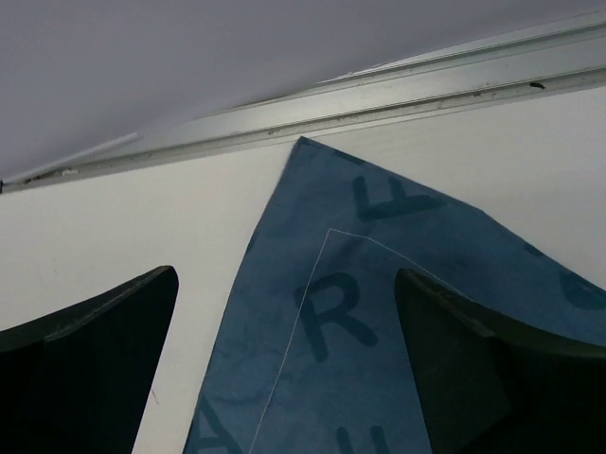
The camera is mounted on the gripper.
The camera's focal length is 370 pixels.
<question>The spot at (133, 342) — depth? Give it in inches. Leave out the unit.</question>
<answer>4.4</answer>
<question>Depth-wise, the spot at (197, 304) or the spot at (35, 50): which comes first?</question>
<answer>spot at (35, 50)</answer>
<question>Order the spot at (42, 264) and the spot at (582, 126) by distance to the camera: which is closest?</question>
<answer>spot at (582, 126)</answer>
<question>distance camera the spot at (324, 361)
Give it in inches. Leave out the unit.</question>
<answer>9.9</answer>
